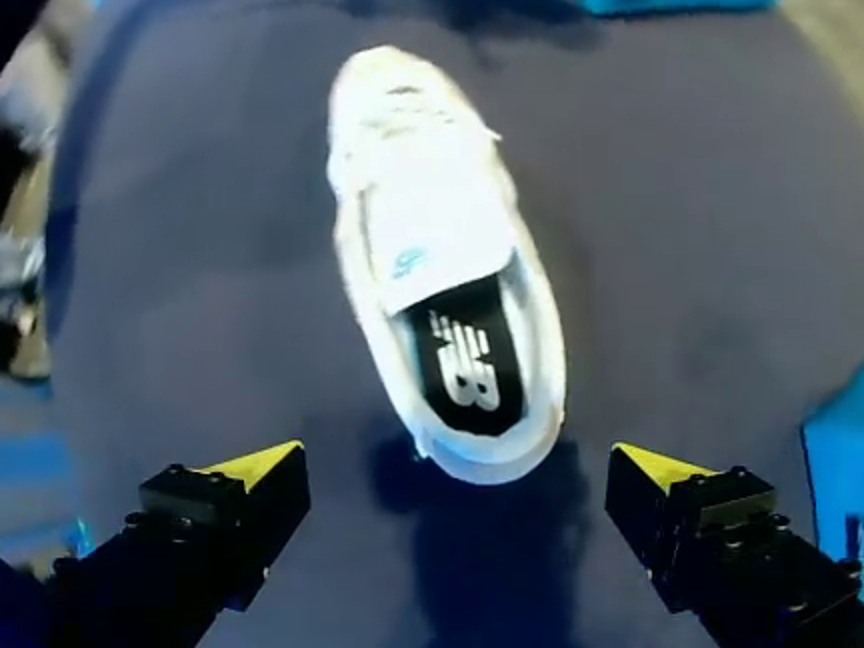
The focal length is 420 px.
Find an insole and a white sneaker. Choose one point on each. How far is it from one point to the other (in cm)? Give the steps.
Insole: pixel (469, 367), depth ≈ 18.1 cm
White sneaker: pixel (439, 261), depth ≈ 17.6 cm
Offset across the image ≈ 4.7 cm
Depth offset = 18.1 − 17.6 = 0.5 cm
Distance = √(offset across the image² + depth offset²) = √(4.7² + 0.5²) = 4.7 cm
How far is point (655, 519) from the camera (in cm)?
7.8
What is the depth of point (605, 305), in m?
0.274
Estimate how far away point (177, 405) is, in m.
0.268
